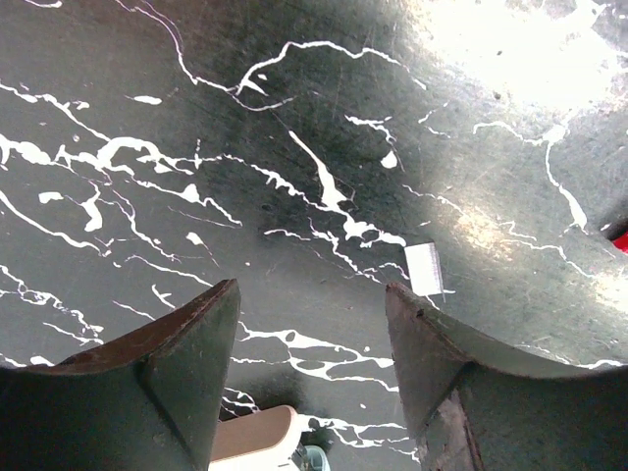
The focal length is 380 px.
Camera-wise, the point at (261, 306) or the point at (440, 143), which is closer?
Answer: the point at (440, 143)
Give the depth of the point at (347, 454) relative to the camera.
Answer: roughly 221 mm
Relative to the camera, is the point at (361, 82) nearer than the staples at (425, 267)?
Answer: yes
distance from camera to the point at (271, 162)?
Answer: roughly 151 mm
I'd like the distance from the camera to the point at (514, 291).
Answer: roughly 163 mm
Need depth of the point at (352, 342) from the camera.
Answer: roughly 185 mm
